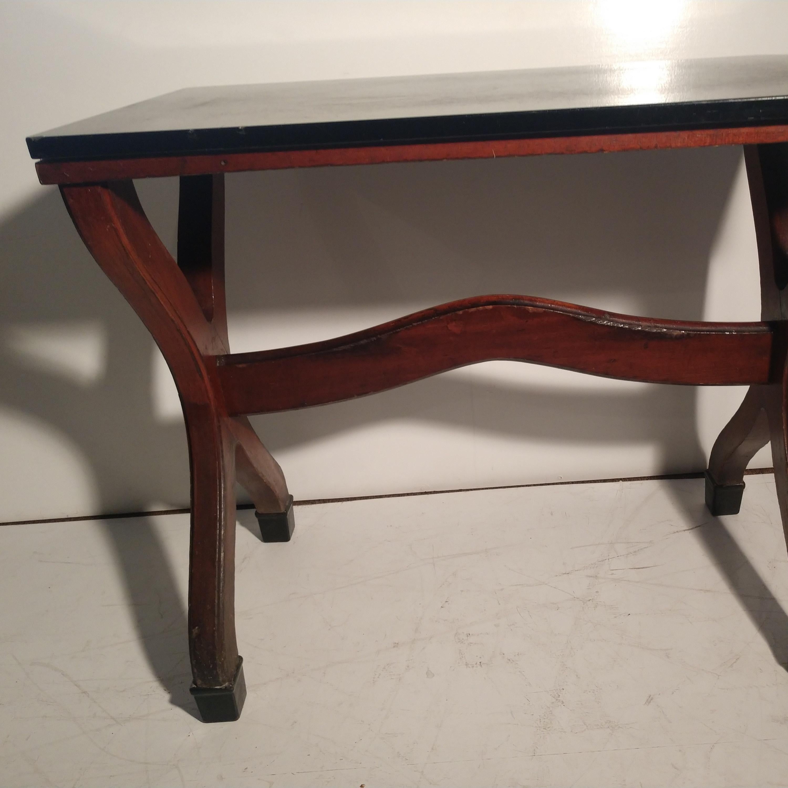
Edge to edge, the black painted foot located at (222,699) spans 5 centimeters.
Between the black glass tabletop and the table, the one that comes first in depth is the black glass tabletop.
